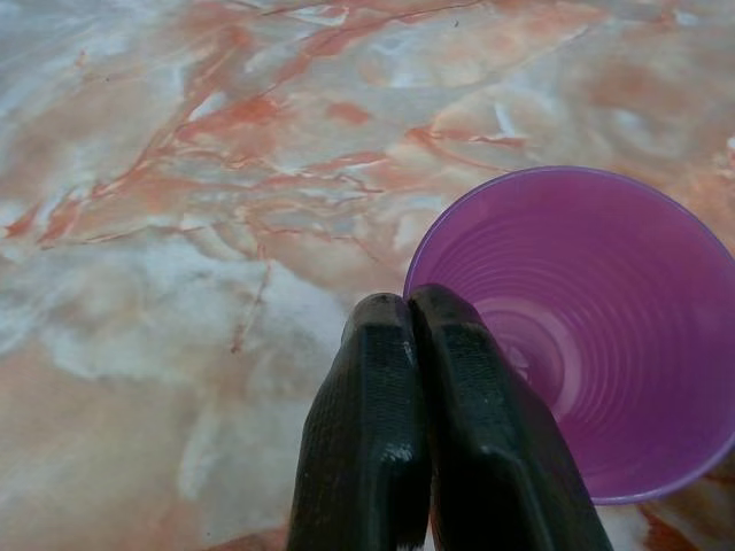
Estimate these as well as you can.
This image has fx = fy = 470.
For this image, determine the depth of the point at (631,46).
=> 30.5 cm
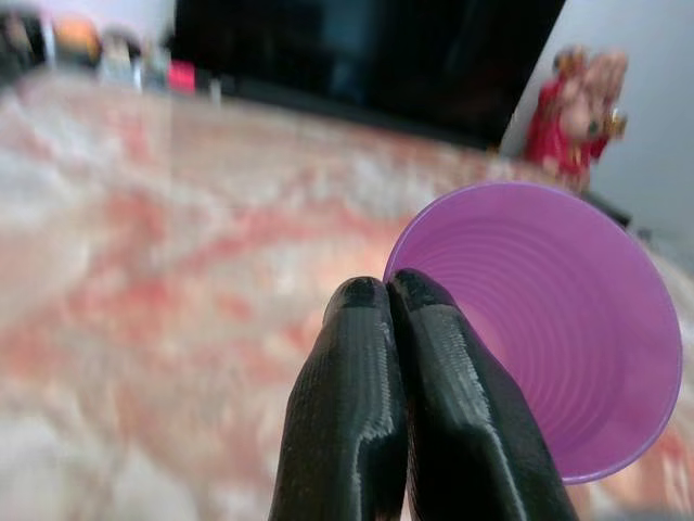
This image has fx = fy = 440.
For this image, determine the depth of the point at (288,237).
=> 38.2 cm
